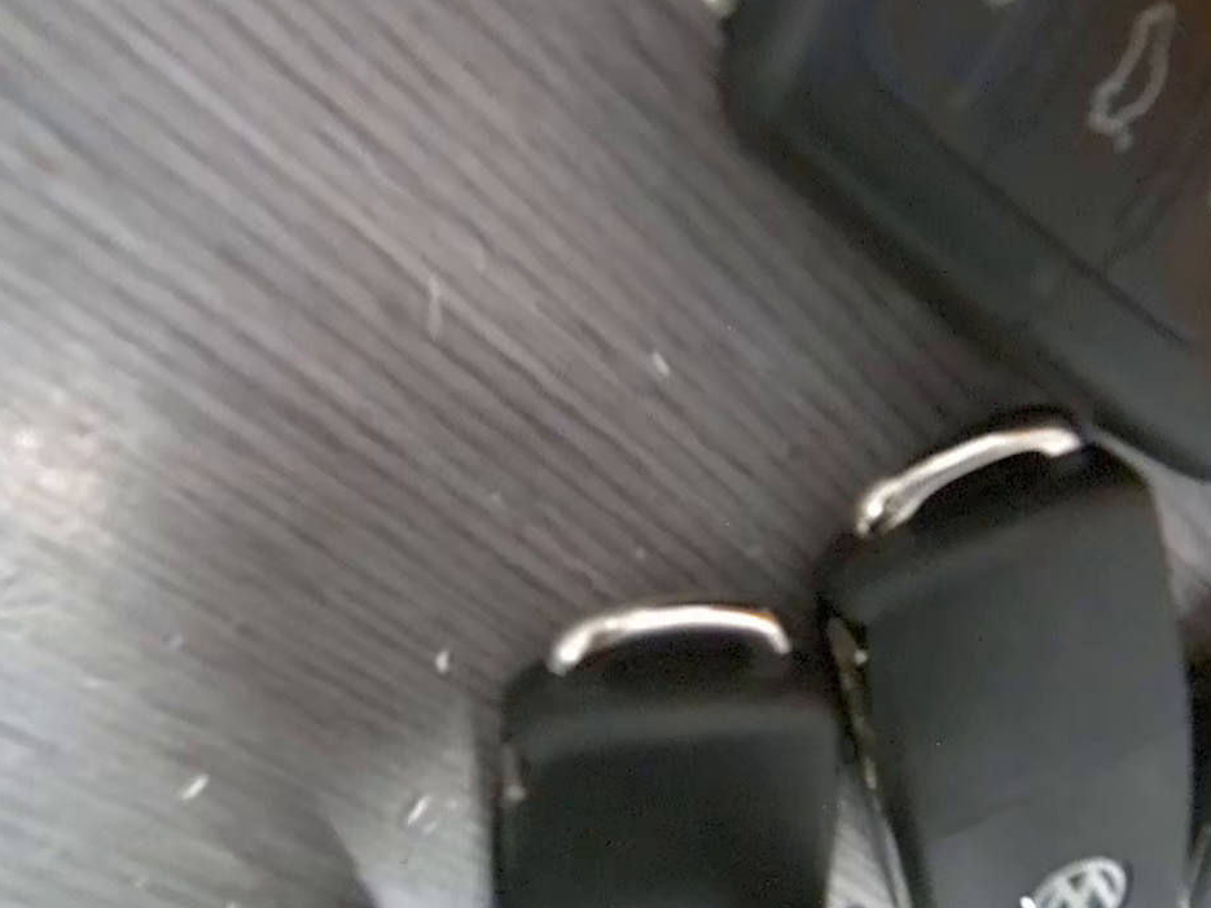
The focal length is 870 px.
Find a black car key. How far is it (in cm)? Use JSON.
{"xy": [1001, 627], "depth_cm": 7.7}
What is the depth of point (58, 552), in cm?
7.1
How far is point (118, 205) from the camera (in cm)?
6.2
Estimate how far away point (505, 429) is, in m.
0.075
